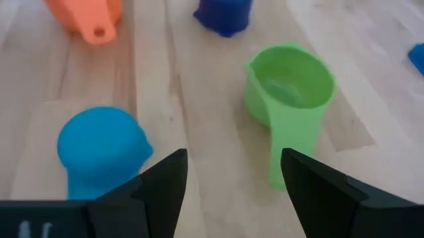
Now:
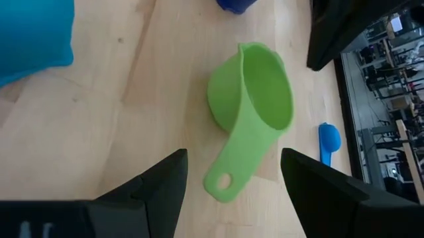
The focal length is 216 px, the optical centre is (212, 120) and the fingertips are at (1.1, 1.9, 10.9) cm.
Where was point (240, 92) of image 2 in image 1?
[263, 102]
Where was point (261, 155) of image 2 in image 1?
[314, 135]
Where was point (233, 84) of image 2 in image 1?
[258, 96]
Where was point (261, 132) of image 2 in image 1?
[301, 117]
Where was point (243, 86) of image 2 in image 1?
[263, 95]
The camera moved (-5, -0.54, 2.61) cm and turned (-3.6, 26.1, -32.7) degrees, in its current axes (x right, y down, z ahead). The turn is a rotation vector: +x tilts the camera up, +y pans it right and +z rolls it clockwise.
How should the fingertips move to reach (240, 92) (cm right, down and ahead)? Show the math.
In image 1: (263, 102)
Lens distortion: small
Without the rotation = (263, 102) rotated by (3.6, -26.1, 32.7) degrees = (174, 92)
Parallax in x = 174 − 240 = -66 px
Pixels from centre = 174 − 212 = -38 px
Depth = (focal length × move right − pixels from centre × move ahead) / parallax = (216 × (-5) − (-38) × 2.61) / (-66) = (-1080 − (-99.18)) / (-66) = -980.82 / (-66) = 14.9 cm
Right of the camera = (x − centre x) × depth / focal length = (240 − 212) × 14.9 / 216 = 1.9 cm
Down from the camera = (y − centre y) × depth / focal length = (92 − 120) × 14.9 / 216 = -1.9 cm
Offset = (right, down, depth) − fingertips = (1.9, -1.9, 14.9) − (1.1, 1.9, 10.9) = (0.8, -3.8, 4.0) cm
Would the fingertips close on that exact spot? no
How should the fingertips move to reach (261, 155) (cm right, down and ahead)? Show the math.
In image 1: (314, 135)
Lens distortion: small
Without the rotation = (314, 135) rotated by (3.6, -26.1, 32.7) degrees = (195, 143)
Parallax in x = 195 − 261 = -66 px
Pixels from centre = 195 − 212 = -17 px
Depth = (focal length × move right − pixels from centre × move ahead) / parallax = (216 × (-5) − (-17) × 2.61) / (-66) = (-1080 − (-44.37)) / (-66) = -1035.63 / (-66) = 15.7 cm
Right of the camera = (x − centre x) × depth / focal length = (261 − 212) × 15.7 / 216 = 3.6 cm
Down from the camera = (y − centre y) × depth / focal length = (155 − 120) × 15.7 / 216 = 2.5 cm
Offset = (right, down, depth) − fingertips = (3.6, 2.5, 15.7) − (1.1, 1.9, 10.9) = (2.5, 0.6, 4.8) cm
Would the fingertips close on that exact spot? no
